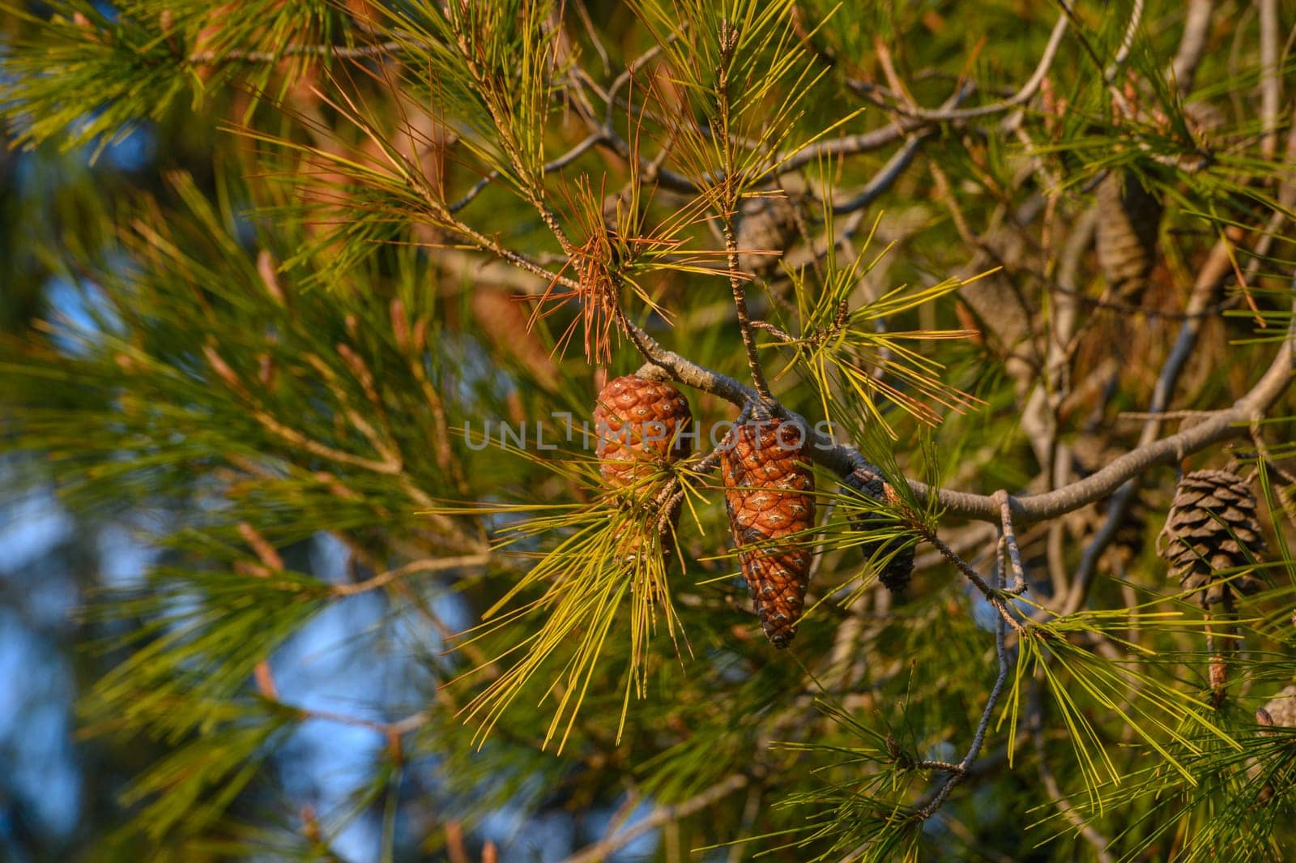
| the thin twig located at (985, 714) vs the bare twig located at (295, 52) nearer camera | the thin twig |
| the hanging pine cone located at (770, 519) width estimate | 3 centimeters |
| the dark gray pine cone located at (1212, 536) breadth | 4 centimeters |
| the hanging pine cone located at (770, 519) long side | 8 centimeters |
